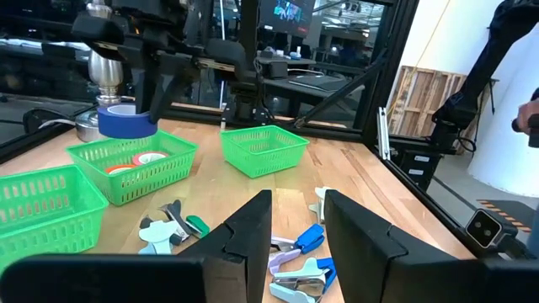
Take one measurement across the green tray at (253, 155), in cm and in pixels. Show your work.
Actual span ≈ 17.2 cm
Edge pixels: (224, 156), (307, 144)
Apparent span = √((307 − 224)² + (156 − 144)²) = 84 px
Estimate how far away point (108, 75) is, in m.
0.55
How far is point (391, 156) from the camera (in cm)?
79.2
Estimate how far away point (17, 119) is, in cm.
247.0
